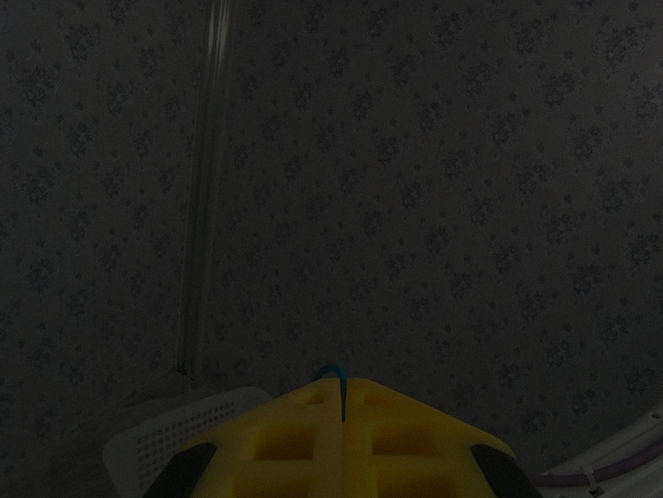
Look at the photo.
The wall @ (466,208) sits 66 centimeters from the camera.
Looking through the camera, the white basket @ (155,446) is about 60 centimeters away.
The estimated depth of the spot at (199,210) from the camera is 83 centimeters.
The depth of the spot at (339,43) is 69 centimeters.
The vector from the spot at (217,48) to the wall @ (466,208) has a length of 54 centimeters.
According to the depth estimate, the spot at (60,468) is 62 centimeters from the camera.
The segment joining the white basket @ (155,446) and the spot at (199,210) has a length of 44 centimeters.
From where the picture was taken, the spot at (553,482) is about 27 centimeters away.
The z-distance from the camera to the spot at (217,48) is 75 centimeters.
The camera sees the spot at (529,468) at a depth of 70 centimeters.
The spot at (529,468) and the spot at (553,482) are 52 centimeters apart.
